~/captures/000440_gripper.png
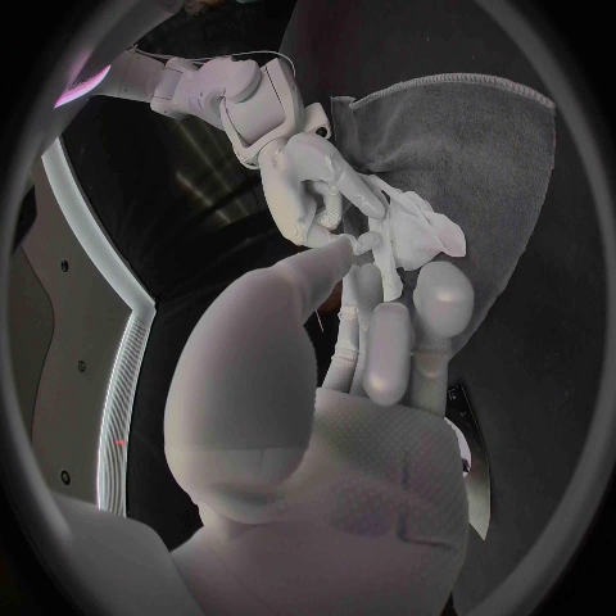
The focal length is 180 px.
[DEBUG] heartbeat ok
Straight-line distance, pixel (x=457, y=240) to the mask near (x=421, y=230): 4.4 cm.
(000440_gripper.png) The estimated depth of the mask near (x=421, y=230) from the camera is 14.6 cm.
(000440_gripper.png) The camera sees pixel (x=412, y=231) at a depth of 16.1 cm.
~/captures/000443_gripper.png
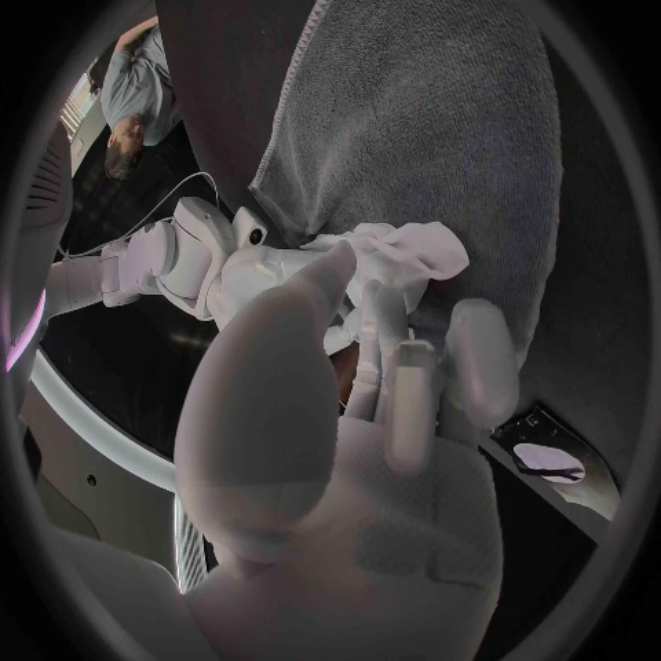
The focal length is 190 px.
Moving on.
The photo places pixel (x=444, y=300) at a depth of 12.0 cm.
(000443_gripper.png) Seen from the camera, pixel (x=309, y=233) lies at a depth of 17.8 cm.
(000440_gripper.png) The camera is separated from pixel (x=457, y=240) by 10.7 cm.
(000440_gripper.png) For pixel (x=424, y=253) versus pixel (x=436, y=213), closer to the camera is pixel (x=436, y=213).
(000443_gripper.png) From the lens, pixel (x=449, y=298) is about 11.4 cm away.
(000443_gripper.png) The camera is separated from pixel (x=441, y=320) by 14.0 cm.
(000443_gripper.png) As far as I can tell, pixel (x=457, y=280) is 9.9 cm from the camera.
